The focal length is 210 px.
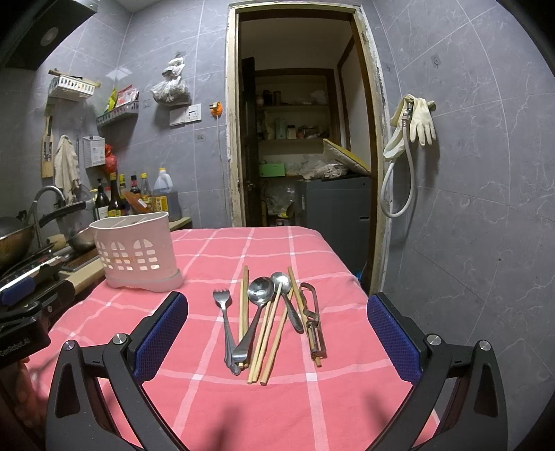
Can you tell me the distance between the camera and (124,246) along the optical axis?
0.297 m

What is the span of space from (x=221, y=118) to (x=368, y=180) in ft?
3.252

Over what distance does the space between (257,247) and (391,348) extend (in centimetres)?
43.7

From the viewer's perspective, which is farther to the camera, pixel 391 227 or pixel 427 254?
pixel 391 227

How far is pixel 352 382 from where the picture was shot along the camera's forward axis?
145mm

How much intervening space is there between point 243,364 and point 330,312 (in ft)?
0.429

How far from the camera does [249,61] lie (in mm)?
1456

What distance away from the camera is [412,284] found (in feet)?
2.805

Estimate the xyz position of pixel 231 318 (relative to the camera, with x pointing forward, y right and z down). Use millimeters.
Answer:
(262, -57, 115)

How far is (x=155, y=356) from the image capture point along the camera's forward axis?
67 millimetres

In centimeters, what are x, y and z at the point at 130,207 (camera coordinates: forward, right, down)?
(82.6, -67.8, -11.1)

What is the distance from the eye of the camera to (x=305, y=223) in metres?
1.432

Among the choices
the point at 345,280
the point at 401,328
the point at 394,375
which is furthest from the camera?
the point at 345,280

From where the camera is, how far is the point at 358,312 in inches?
9.77

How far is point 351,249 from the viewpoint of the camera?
1.389 m

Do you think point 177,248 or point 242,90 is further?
point 242,90

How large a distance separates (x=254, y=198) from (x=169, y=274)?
140.8 cm
